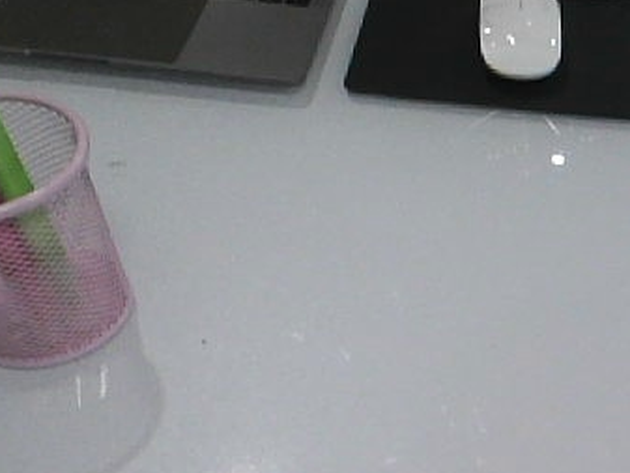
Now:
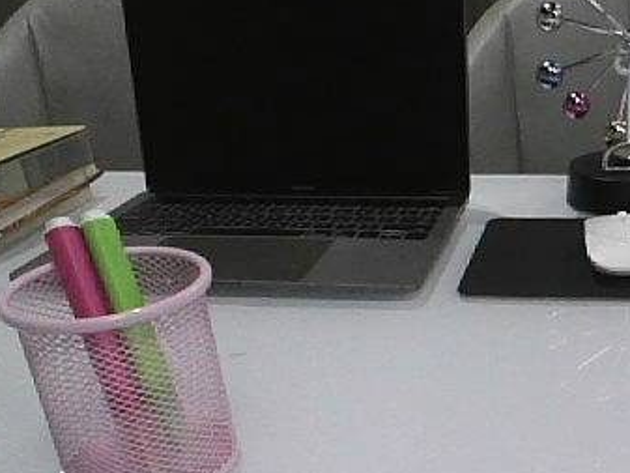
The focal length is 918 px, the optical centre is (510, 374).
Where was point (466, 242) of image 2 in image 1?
[353, 6]
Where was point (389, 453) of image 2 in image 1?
[284, 303]
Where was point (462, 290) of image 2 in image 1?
[350, 85]
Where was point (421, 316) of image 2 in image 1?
[308, 119]
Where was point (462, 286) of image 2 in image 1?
[349, 80]
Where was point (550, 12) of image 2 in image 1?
out of view
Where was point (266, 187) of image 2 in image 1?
out of view
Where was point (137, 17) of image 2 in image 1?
out of view
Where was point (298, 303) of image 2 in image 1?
[174, 91]
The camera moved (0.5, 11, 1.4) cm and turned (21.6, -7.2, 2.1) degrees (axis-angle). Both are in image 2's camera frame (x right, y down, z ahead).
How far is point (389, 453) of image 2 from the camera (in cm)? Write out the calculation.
Match in image 1: (284, 303)
Lens distortion: small
Without the rotation = (284, 303) rotated by (-21.6, 7.2, -2.1) degrees = (401, 662)
Disparity in y = 662 - 453 = 209 px
Pixels from centre = 662 - 374 = 288 px
Depth = (focal length * move down - pixels from centre * move ahead) / disparity = (918 * 11 - 288 * 1.4) / 209 = (10098 - 403.2) / 209 = 9694.8 / 209 = 46.4 cm
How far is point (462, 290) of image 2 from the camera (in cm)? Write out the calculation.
Match in image 1: (350, 85)
Lens distortion: small
Without the rotation = (350, 85) rotated by (-21.6, 7.2, -2.1) degrees = (469, 446)
Disparity in y = 446 - 290 = 156 px
Pixels from centre = 446 - 374 = 72 px
Depth = (focal length * move down - pixels from centre * move ahead) / disparity = (918 * 11 - 72 * 1.4) / 156 = (10098 - 100.8) / 156 = 9997.2 / 156 = 64.1 cm
